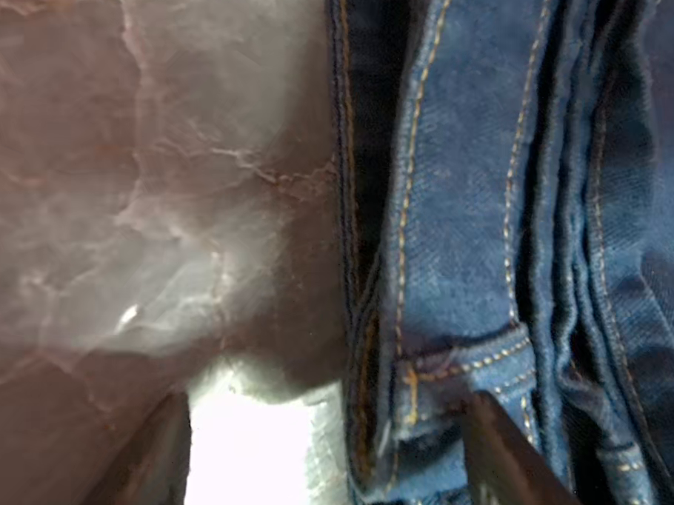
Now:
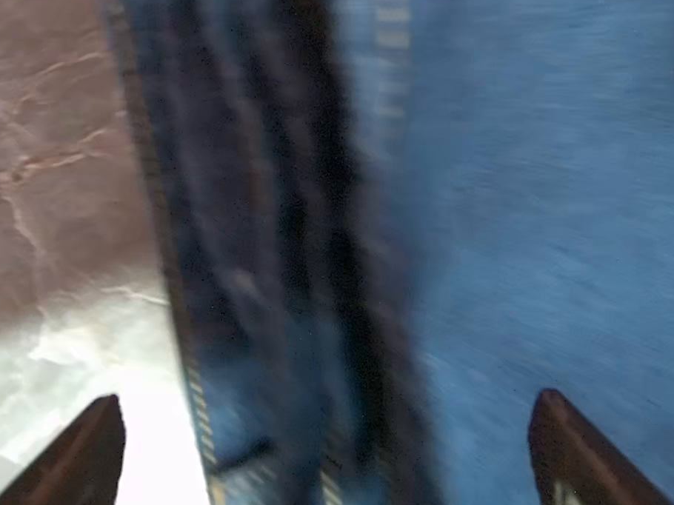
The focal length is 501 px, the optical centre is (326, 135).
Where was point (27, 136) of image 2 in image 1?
out of view
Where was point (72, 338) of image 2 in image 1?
[171, 206]
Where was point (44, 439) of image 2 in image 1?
[116, 345]
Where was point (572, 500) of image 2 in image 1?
on the gripper
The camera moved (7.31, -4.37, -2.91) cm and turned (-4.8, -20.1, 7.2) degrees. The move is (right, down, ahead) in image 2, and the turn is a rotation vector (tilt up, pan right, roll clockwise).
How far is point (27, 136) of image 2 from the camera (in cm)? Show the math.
Match in image 1: out of view, so can't triangulate
Depth ≈ 12.7 cm
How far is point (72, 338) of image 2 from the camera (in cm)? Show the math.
Match in image 1: (171, 206)
Lens distortion: small, but non-square pixels can throw off triangulation
Depth ≈ 13.1 cm
